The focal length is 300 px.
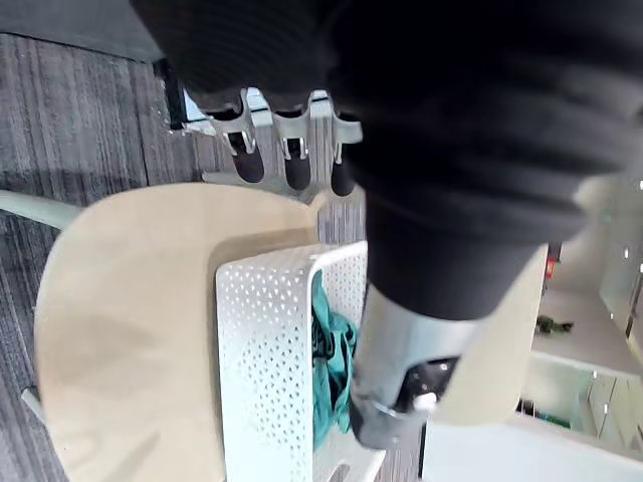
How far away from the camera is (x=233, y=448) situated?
1.026 feet

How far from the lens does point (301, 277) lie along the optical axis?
25.0 centimetres

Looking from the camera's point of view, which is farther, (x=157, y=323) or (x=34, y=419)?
(x=34, y=419)

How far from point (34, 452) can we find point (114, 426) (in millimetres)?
487

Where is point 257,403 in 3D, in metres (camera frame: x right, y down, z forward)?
(-0.068, 0.144, 0.286)

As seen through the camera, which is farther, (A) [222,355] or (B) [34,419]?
(B) [34,419]

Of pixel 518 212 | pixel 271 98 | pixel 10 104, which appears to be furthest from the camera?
pixel 10 104

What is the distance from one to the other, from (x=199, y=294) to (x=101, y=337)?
0.270ft

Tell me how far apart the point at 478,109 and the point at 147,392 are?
315 millimetres

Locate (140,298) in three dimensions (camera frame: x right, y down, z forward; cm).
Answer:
(-15.3, 4.0, 24.6)

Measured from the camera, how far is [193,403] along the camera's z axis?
303mm

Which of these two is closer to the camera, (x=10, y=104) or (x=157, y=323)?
(x=157, y=323)

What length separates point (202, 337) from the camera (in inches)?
11.94

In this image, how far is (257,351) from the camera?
27.7cm

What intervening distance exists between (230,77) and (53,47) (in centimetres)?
64.9

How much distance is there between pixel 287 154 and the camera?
16.1 centimetres

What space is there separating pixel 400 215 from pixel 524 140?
0.021 m

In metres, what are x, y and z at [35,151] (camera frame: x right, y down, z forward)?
(-0.468, -0.157, 0.481)

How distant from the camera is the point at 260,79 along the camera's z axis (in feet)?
0.235

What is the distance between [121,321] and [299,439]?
17.6 centimetres

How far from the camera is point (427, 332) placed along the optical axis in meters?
0.063

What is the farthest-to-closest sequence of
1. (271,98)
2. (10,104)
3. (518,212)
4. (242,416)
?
(10,104)
(242,416)
(271,98)
(518,212)

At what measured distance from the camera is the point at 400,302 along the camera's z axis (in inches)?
2.45
